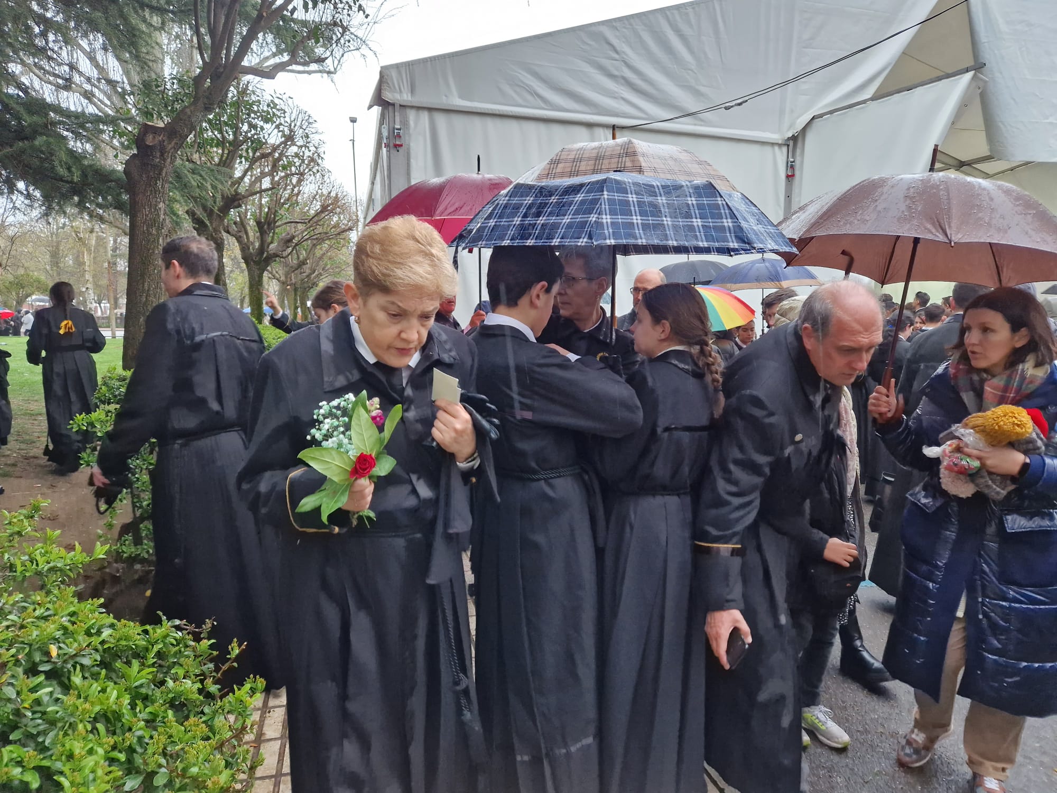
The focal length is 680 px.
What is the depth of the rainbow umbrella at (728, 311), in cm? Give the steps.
Edges: (694, 286), (754, 318)
Real size ≈ 44.3 cm
Size in the image = √((754 − 694)² + (318 − 286)²) = 68 px
Depth = focal length × real size / size in the image = 680 × 44.3 / 68 = 443.0 cm
